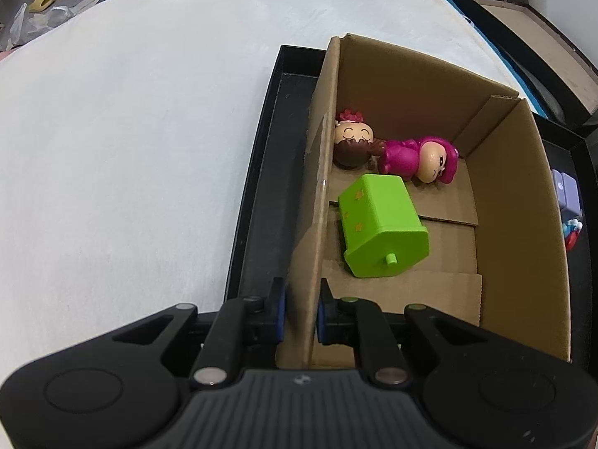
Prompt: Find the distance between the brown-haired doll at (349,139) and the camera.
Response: 19.6 centimetres, roughly.

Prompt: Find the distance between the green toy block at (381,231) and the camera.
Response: 15.0 centimetres, roughly.

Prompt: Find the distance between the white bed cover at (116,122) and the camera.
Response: 22.5 centimetres, roughly.

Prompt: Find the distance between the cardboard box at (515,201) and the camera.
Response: 16.7 centimetres, roughly.

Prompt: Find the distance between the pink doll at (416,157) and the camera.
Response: 19.9 centimetres, roughly.

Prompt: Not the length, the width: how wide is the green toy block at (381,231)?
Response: Roughly 4.4 centimetres.

